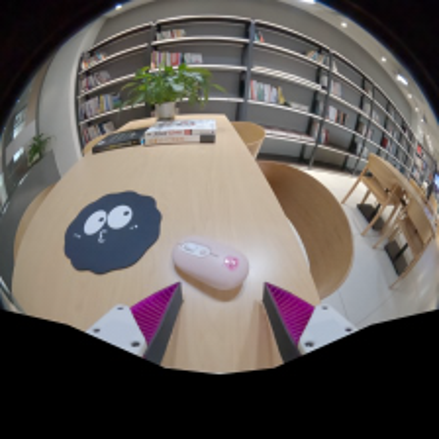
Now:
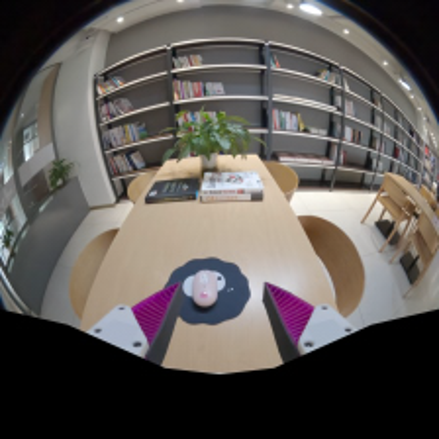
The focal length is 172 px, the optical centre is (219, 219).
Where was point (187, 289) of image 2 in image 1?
[88, 226]
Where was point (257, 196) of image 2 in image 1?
[208, 139]
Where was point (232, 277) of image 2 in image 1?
[143, 212]
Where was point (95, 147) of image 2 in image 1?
[70, 119]
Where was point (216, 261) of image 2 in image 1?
[131, 195]
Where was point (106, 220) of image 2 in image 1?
hidden
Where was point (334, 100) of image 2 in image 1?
[319, 80]
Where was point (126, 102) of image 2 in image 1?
[105, 75]
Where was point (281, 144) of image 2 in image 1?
[257, 115]
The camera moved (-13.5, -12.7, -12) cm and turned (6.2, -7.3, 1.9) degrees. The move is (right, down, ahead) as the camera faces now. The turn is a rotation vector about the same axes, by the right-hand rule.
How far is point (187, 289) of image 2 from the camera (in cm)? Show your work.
In image 1: (88, 226)
Lens distortion: too large to triangulate
Estimated depth ~ 40.7 cm
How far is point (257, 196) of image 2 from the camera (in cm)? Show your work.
In image 1: (208, 139)
Lens distortion: too large to triangulate
Estimated depth ~ 71.2 cm
